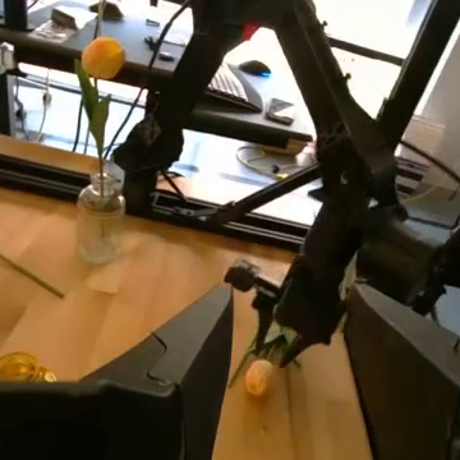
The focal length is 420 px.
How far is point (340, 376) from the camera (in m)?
0.548
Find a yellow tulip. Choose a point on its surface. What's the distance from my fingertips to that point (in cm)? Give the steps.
Where the fingertips would meet: pixel (283, 306), depth ~ 11.0 cm
Yellow tulip: pixel (104, 53), depth ~ 40.8 cm
Ahead = object depth - fingertip depth = 40.8 - 11.0 = 29.8 cm
Right of the fingertips ~ -15.0 cm
Down from the fingertips ~ -19.9 cm
Distance = sqrt(ahead**2 + right**2 + down**2) = sqrt(29.8**2 + (-15.0)**2 + (-19.9)**2) = 38.8 cm
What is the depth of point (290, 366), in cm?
54.3
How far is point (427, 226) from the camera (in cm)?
303.1
